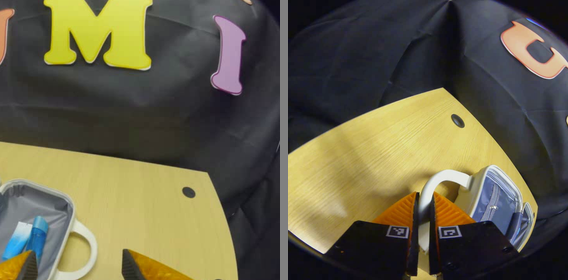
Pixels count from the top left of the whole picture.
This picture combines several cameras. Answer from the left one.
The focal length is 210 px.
Depth reading at the table near (x=141, y=213)? Tell me briefly. Answer: 55.2 cm.
Where along the depth axis is the spot at (x=115, y=139), counting from the camera? Tell me briefly. Answer: About 79.9 cm from the camera.
Is the spot at (x=165, y=101) less than 40 cm out from the lens? Answer: no
In this image, which is closer: the spot at (x=93, y=279) or the spot at (x=123, y=185)? Tell me briefly. Answer: the spot at (x=93, y=279)
How much depth separates the spot at (x=95, y=255) from the spot at (x=134, y=183)? Tell me briefly. Answer: 29.7 cm behind.
Please report the distance between the lens and the spot at (x=80, y=67). Tell me briefly. Answer: It's roughly 66.0 cm from the lens.
